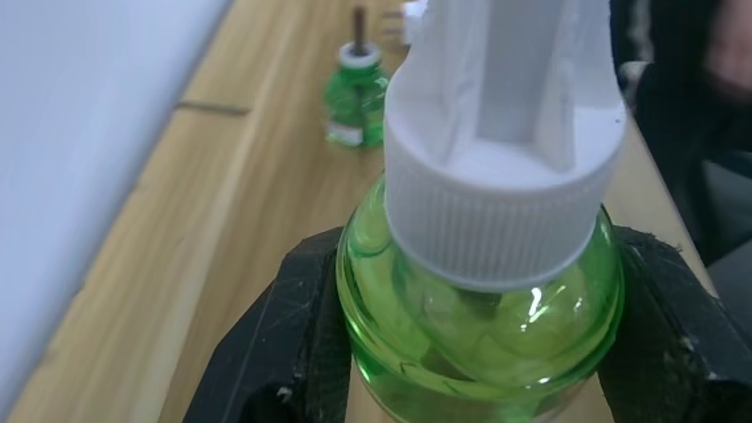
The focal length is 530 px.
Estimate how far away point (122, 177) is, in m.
0.31
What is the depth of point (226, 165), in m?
0.30
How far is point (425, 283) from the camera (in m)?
0.07
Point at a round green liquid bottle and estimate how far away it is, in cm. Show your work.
Position in the image: (472, 370)
Edges: (343, 303), (613, 340)
Span in pixels = sqrt((613 - 343)^2 + (340 - 303)^2) = 273 px
Physical span: about 3.7 cm
Depth = focal length * physical span / span in pixels = 530 * 3.7 / 273 = 7.2 cm
